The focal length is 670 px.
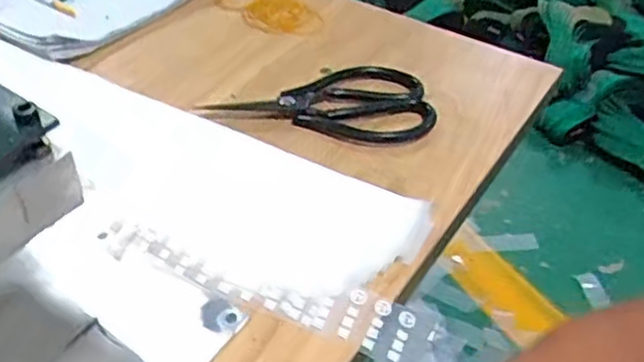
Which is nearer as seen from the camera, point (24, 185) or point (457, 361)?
point (24, 185)

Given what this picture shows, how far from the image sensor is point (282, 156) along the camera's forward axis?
505 mm

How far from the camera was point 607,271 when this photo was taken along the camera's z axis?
1.431m

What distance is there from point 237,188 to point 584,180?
1.260 m

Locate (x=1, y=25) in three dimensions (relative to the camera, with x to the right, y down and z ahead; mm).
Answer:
(-292, -142, 602)

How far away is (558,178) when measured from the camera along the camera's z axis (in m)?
1.613

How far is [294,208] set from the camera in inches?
20.57

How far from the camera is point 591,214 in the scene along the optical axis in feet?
5.067

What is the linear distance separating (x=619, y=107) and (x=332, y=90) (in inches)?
51.45

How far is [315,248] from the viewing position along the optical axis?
52.9cm

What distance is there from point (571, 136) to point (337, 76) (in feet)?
4.033

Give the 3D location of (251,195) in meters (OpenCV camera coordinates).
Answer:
(-0.056, 0.011, 0.538)

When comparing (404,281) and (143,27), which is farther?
(143,27)

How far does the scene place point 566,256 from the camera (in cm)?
146.5

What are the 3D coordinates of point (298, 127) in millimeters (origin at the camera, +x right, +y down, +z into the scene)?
(-19, -43, 539)

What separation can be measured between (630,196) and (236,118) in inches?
52.57

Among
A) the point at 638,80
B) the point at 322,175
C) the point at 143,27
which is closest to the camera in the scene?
the point at 322,175

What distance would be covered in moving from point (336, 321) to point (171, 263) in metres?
0.115

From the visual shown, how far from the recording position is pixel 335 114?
0.548 m

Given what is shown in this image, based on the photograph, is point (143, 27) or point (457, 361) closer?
point (143, 27)

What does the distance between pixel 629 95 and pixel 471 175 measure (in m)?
1.334

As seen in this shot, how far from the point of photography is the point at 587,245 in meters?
1.481

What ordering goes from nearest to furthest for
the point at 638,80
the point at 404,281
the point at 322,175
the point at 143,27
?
1. the point at 404,281
2. the point at 322,175
3. the point at 143,27
4. the point at 638,80
